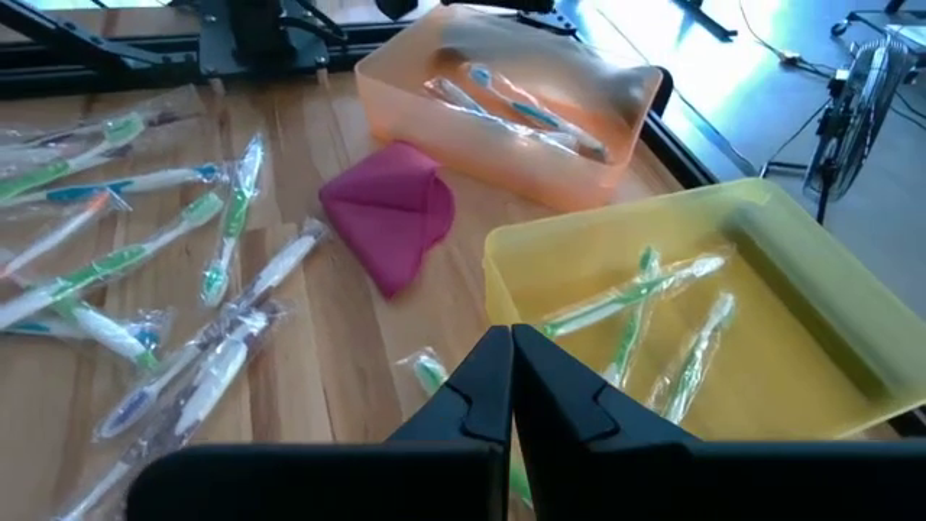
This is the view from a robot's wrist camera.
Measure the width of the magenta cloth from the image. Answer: 9.5 centimeters
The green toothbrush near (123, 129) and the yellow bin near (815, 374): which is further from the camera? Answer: the green toothbrush
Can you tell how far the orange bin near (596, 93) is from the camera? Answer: 51.7 centimeters
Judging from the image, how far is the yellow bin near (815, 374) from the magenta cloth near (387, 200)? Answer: 34.8 centimeters
